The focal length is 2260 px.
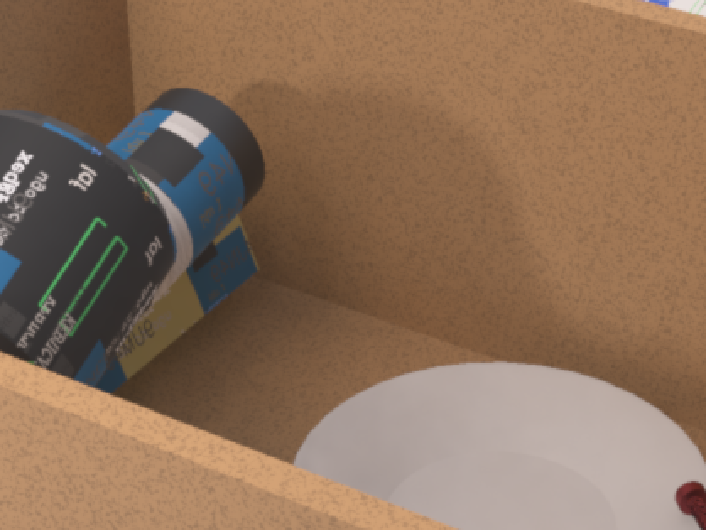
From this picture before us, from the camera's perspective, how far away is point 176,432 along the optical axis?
59.6 centimetres

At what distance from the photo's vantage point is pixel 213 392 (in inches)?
35.14

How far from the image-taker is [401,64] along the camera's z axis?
2.833 feet

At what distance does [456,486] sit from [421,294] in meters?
0.107

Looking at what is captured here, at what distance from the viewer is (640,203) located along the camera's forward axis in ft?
2.733

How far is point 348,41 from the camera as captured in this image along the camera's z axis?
872 millimetres

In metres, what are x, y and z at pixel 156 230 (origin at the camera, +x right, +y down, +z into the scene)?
(-0.064, -0.011, 0.736)

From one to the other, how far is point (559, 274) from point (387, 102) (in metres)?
0.094

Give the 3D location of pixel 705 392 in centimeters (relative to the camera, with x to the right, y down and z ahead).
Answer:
(13.4, 4.9, 85.9)

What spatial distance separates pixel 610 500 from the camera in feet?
2.712

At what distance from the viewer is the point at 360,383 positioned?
896mm

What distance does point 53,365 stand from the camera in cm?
70.4

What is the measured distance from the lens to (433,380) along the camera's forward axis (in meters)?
0.864

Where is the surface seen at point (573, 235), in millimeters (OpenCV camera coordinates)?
(84, -11, 858)
